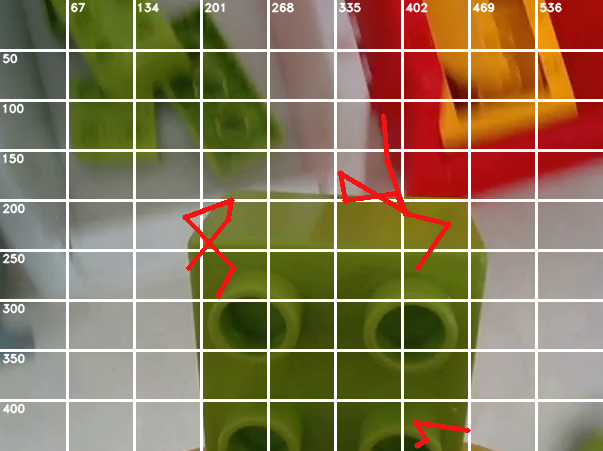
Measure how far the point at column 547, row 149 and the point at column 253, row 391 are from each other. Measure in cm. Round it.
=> approximately 20 cm
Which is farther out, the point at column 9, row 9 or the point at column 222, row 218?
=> the point at column 9, row 9
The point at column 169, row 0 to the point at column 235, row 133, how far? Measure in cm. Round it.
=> approximately 7 cm
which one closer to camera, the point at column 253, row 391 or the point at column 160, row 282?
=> the point at column 253, row 391
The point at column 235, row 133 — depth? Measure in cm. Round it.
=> approximately 23 cm
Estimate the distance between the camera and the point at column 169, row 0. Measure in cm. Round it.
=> approximately 26 cm
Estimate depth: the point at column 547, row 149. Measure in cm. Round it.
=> approximately 23 cm
